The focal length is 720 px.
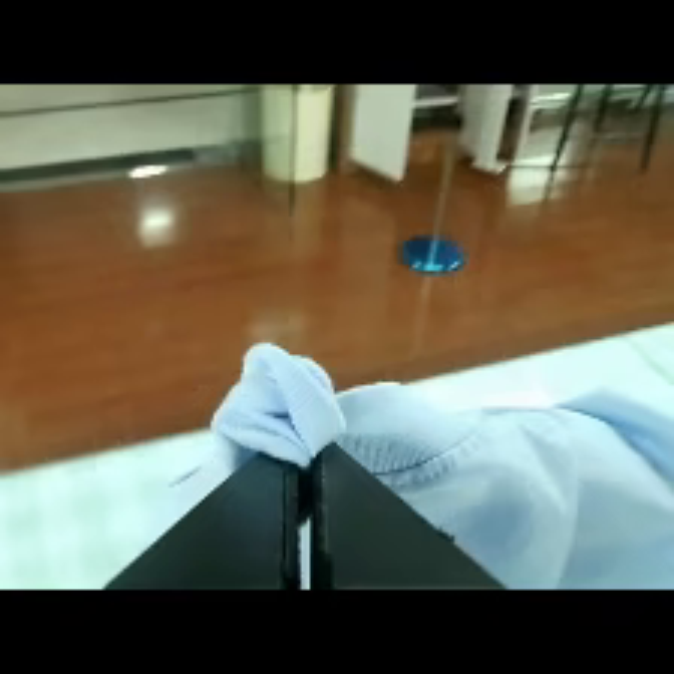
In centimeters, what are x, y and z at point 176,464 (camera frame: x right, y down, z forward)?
(-17.5, 14.7, 91.8)

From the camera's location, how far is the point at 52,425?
1663mm

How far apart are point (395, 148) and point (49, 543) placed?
2075mm

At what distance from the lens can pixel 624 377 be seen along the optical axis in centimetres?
112.8

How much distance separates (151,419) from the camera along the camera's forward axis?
170.2 centimetres

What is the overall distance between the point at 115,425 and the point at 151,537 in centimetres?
88.4

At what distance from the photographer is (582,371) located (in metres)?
1.13

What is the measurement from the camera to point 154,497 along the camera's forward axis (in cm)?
87.9

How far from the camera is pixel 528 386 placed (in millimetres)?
1086

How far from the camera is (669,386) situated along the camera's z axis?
43.98 inches

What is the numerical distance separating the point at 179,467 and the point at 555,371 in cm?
59.5

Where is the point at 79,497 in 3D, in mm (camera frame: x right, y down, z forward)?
(-282, 180, 870)

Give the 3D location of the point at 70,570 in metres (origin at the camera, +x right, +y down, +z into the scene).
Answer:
(-0.269, 0.245, 0.799)

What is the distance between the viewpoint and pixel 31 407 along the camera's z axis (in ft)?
5.59

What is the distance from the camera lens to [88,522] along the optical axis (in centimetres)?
84.7
